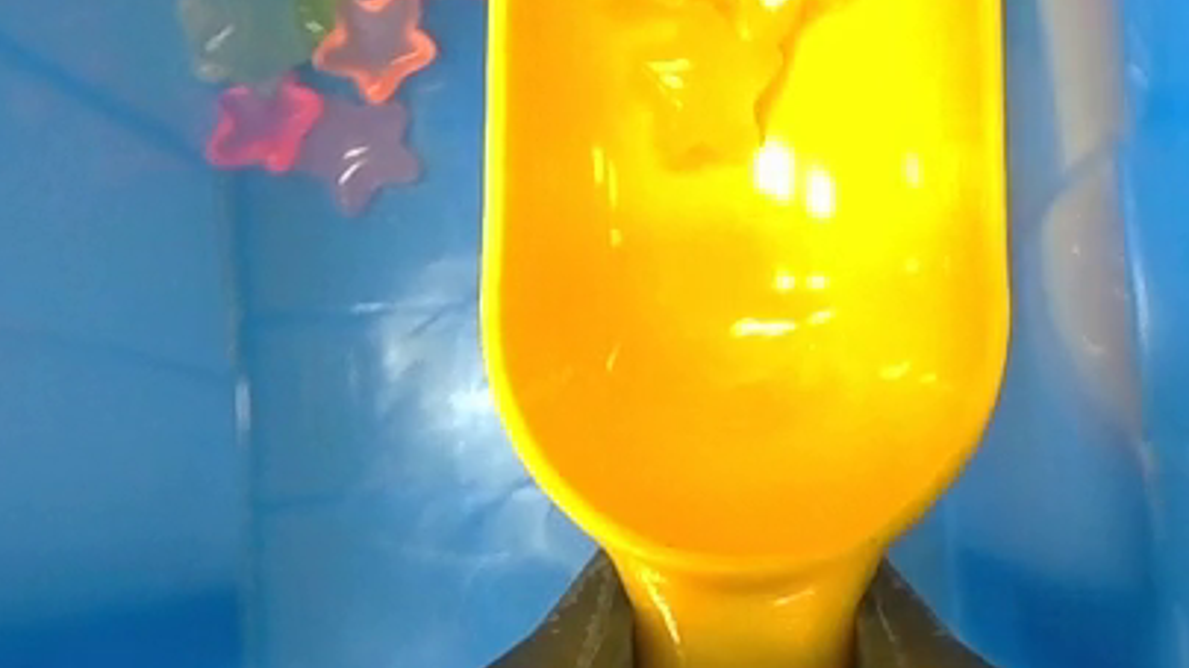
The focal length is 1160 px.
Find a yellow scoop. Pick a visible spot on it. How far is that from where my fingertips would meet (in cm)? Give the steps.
Where the fingertips would meet: pixel (745, 569), depth: about 14.9 cm
Yellow scoop: pixel (743, 295), depth: about 12.3 cm
Forward = object depth - fingertip depth = 12.3 - 14.9 = -2.6 cm
Right of the fingertips: about 0.0 cm
Down from the fingertips: about -3.2 cm
Straight-line distance = sqrt(forward^2 + right^2 + down^2) = sqrt((-2.6)^2 + 0.0^2 + (-3.2)^2) = 4.1 cm
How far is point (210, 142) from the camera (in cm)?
20.9
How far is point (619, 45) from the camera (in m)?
0.123
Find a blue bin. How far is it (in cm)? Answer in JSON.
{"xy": [169, 481], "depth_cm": 19.2}
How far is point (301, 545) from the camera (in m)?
0.214
